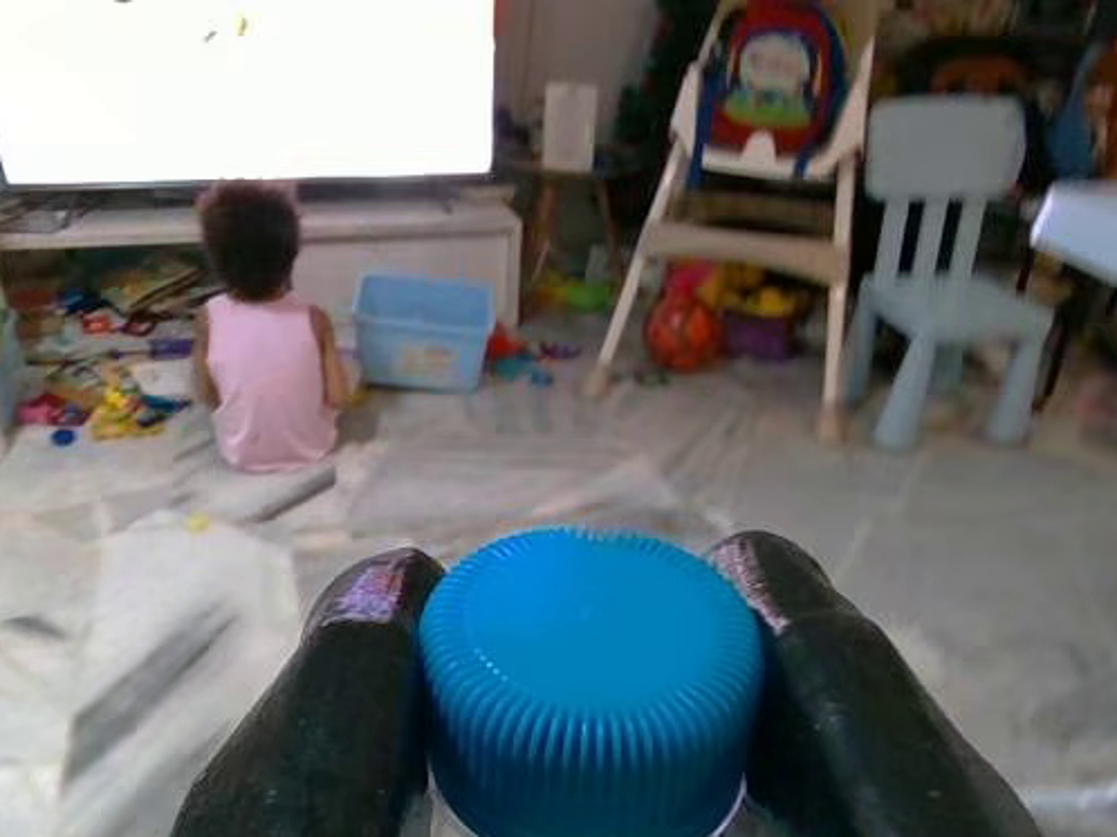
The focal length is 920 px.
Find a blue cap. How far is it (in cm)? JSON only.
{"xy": [593, 656], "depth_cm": 7.2}
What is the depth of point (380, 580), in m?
0.091
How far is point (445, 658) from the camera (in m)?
0.073
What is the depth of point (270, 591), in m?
1.403
